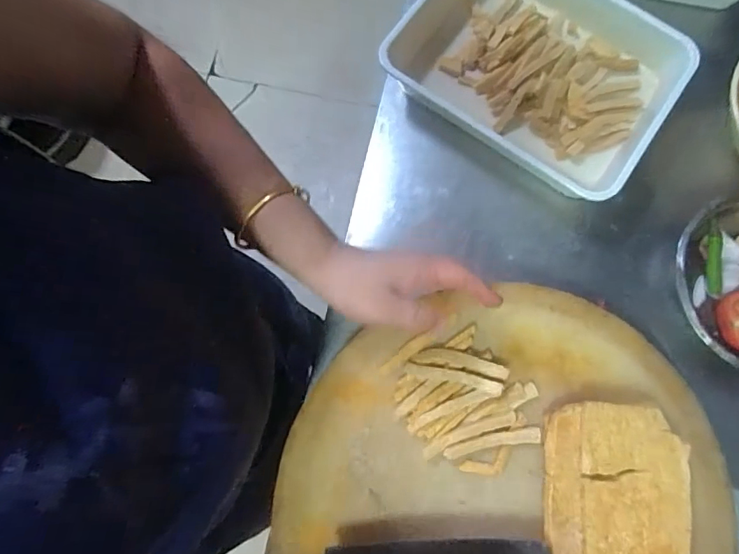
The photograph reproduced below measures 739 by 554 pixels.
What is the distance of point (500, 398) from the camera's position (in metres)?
0.434

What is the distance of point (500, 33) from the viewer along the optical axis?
0.559 meters

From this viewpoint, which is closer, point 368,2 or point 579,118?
point 579,118

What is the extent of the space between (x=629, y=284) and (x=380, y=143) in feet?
1.148

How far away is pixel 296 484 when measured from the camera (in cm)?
44.2

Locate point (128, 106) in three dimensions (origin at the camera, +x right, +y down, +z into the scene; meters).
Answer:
(-0.152, -0.109, 0.318)

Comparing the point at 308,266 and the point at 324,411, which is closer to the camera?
the point at 308,266

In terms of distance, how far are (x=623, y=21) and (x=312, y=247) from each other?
1.646ft

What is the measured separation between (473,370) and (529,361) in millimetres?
63

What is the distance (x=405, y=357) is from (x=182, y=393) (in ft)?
0.702

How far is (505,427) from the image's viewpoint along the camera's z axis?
430 mm

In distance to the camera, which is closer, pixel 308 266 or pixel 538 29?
pixel 308 266

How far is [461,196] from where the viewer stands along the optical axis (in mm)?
543

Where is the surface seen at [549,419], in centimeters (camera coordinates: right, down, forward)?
(16.9, 13.3, 41.7)

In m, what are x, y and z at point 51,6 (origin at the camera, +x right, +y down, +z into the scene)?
(-0.177, -0.153, 0.286)

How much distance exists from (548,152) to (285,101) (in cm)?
110.0

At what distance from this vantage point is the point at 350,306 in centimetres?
36.3

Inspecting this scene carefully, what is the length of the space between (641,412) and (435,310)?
210 millimetres

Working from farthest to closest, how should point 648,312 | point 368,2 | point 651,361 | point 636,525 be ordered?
point 368,2
point 648,312
point 651,361
point 636,525

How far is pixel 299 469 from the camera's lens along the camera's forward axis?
44.7cm

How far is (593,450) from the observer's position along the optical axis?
39.2 cm

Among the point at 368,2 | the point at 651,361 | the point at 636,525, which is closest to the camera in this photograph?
the point at 636,525

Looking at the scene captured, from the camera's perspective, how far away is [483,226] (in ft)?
1.749
